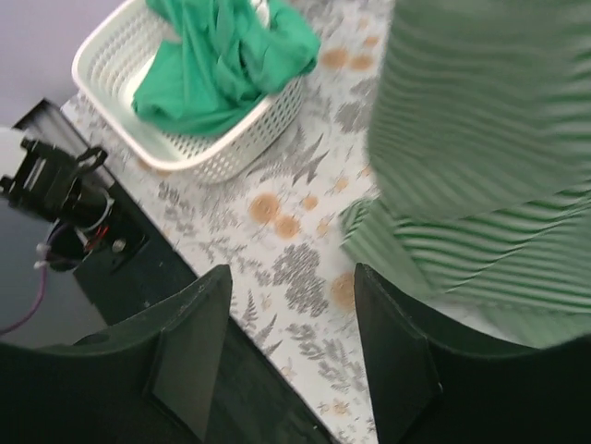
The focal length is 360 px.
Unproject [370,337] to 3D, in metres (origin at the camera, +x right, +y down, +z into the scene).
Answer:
(0.024, 0.036, 0.118)

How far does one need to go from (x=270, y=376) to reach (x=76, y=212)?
0.321 m

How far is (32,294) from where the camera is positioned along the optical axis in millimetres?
506

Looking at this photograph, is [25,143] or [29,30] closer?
[25,143]

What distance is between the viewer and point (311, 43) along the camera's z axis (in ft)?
1.273

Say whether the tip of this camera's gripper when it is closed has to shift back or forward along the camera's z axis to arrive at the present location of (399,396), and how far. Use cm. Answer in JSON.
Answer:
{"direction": "back", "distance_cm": 6.3}

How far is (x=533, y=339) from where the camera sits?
30.9 centimetres

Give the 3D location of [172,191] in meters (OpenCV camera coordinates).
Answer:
(-0.170, -0.048, 0.498)

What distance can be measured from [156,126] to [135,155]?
5.5 cm

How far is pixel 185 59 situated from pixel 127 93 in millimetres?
188

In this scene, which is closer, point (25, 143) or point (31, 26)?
point (25, 143)

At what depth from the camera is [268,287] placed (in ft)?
1.333

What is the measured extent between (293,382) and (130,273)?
0.256 meters

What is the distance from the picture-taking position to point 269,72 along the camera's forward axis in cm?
36.9

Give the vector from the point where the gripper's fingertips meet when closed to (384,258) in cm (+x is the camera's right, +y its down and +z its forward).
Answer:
(7.7, 0.9, 16.1)

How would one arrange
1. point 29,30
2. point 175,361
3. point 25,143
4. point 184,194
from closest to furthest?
point 175,361
point 25,143
point 184,194
point 29,30

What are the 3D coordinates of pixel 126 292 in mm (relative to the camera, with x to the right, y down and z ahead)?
(-216, 85, 460)

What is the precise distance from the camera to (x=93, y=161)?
0.578 meters

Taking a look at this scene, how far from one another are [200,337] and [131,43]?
0.633m

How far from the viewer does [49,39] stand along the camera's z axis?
61.0 centimetres

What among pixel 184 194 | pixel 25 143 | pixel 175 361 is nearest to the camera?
pixel 175 361

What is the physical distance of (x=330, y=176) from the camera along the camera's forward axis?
1.432 feet

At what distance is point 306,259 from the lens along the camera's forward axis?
1.331 ft

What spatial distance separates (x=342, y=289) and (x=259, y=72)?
24.4 centimetres

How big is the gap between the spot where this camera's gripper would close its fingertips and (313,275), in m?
0.251

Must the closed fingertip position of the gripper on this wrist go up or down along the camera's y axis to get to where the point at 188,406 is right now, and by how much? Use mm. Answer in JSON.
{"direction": "down", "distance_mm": 27}

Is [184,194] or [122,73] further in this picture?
[122,73]
